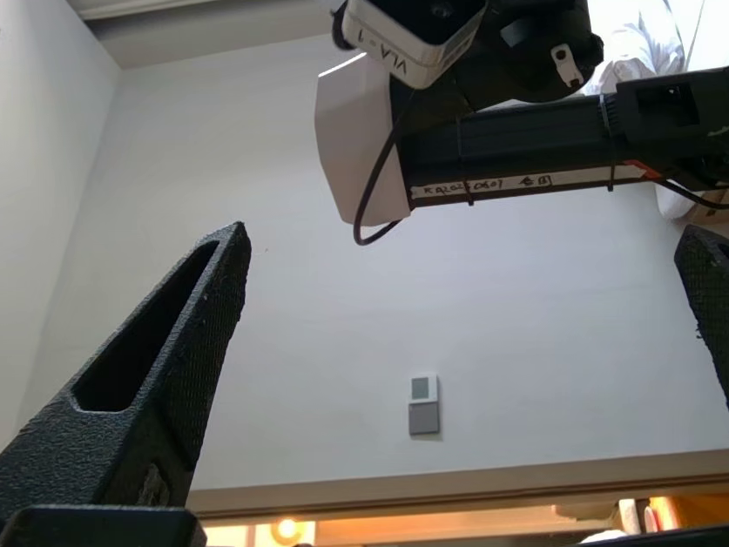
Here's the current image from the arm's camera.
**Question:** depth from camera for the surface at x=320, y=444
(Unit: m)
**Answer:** about 1.684 m

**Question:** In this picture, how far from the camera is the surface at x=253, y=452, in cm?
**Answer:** about 172.1 cm

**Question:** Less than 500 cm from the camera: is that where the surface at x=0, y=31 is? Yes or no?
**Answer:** yes

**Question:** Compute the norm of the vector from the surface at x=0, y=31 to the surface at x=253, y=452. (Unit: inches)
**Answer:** about 67.3 in

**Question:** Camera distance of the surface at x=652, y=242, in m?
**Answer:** about 1.722 m

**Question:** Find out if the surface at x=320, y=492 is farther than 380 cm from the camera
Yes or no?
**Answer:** no

